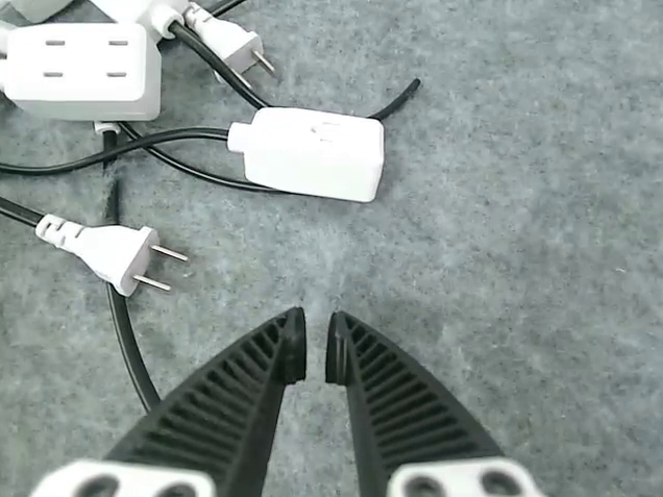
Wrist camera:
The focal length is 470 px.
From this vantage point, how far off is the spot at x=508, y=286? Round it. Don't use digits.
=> Eighteen centimetres
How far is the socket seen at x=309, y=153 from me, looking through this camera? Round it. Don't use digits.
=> Seventeen centimetres
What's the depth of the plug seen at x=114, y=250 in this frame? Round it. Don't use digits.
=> Seventeen centimetres
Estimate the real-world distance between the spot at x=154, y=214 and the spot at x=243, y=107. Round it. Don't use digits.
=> Six centimetres
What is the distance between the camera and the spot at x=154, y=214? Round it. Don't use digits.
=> Nineteen centimetres
